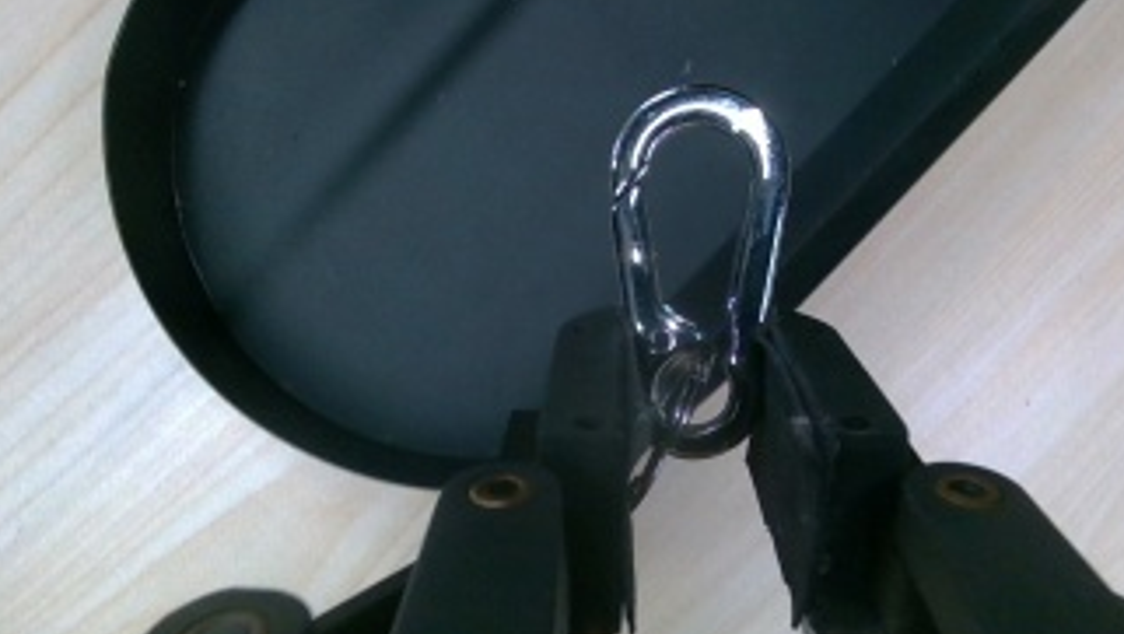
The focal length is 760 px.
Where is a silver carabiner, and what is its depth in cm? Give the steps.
Location: (674, 338)
Edge pixels: (700, 89), (700, 453)
Apparent size = 453 - 89 = 364 px
Real size ≈ 5.0 cm
Depth = focal length × real size / apparent size = 760 × 5.0 / 364 = 10.4 cm
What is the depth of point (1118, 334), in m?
0.23
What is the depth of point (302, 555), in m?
0.20
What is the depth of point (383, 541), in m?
0.20
